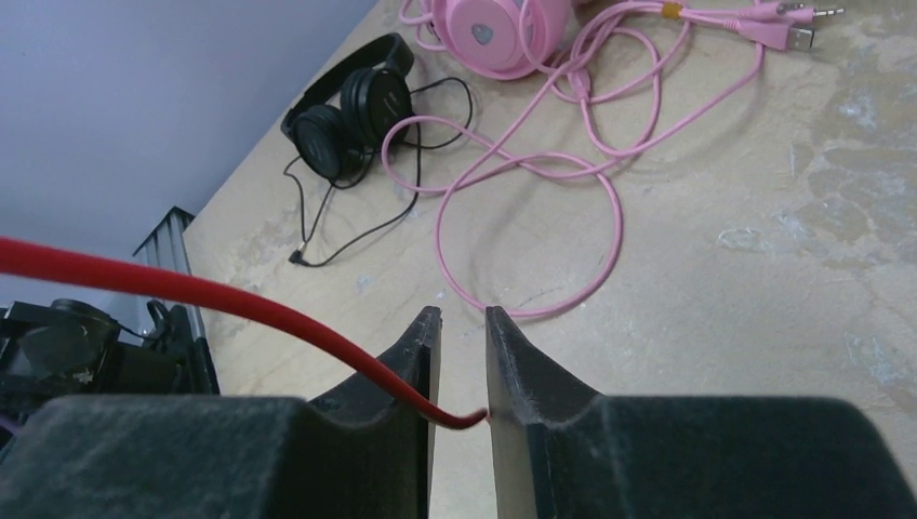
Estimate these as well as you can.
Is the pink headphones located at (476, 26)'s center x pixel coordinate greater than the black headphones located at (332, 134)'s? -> Yes.
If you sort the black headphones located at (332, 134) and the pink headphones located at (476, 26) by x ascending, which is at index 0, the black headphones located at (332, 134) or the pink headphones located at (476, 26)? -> The black headphones.
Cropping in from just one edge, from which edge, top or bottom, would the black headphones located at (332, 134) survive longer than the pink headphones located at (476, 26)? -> Top.
